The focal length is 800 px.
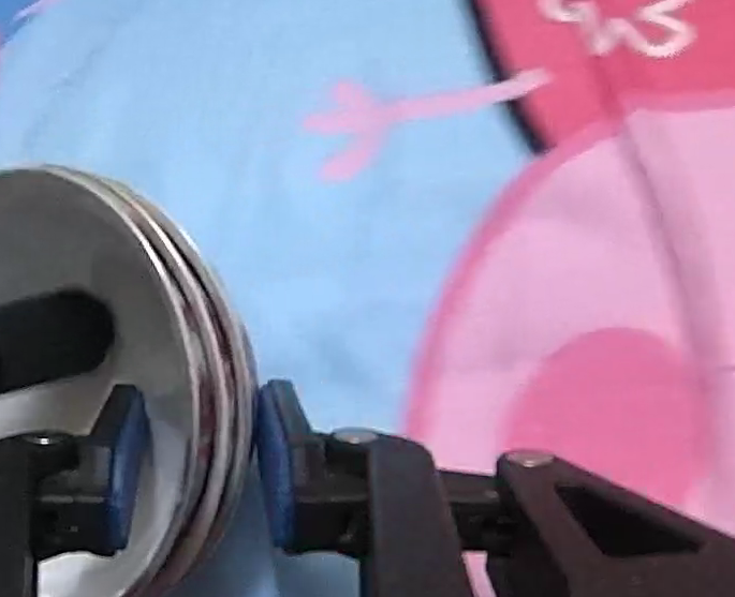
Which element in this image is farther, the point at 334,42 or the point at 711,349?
the point at 334,42

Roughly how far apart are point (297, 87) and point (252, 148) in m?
0.022

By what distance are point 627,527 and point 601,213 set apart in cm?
10.2

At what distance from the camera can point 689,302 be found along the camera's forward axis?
6.29 inches

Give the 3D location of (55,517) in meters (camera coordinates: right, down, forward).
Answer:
(-0.037, 0.027, 0.089)

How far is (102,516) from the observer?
0.090 meters

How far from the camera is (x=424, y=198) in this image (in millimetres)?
191

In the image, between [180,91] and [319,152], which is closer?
[319,152]

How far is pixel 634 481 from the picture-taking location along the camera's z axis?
150 millimetres

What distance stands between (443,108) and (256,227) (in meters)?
0.057

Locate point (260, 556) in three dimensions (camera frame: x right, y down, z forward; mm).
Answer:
(-21, 55, 164)

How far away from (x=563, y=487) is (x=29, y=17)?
0.282 metres

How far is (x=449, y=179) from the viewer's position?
19.1 centimetres

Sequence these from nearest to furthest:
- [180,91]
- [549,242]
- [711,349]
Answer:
1. [711,349]
2. [549,242]
3. [180,91]

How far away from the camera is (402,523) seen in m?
0.082

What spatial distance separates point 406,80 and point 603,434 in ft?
0.349

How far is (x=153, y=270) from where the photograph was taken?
12.6cm

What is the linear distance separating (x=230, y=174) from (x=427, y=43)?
0.214 ft

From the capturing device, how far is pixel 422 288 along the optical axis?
7.18 inches

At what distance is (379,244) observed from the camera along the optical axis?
7.48 inches

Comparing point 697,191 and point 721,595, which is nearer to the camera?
point 721,595

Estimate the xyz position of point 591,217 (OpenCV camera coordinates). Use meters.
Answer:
(0.051, -0.017, 0.175)

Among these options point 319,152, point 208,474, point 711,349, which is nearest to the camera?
point 208,474
